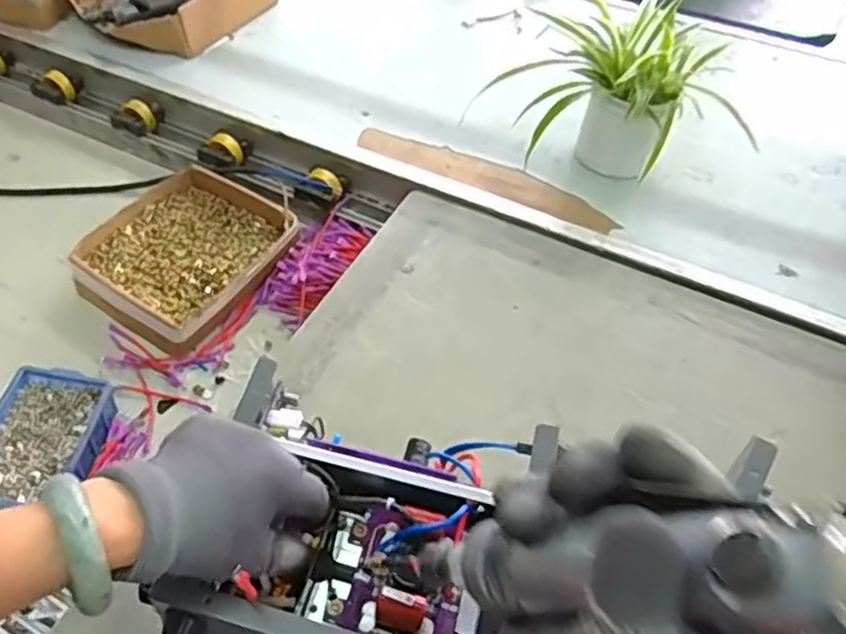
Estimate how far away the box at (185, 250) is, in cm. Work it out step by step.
Opposite edges: (246, 187), (115, 323)
True size: about 22.3 cm
Size in pixels = sqrt((246 - 115)^2 + (323 - 187)^2) = 189 px
Focal length: about 730 px
Distance = focal length * true size / size in pixels = 730 * 22.3 / 189 = 86.1 cm
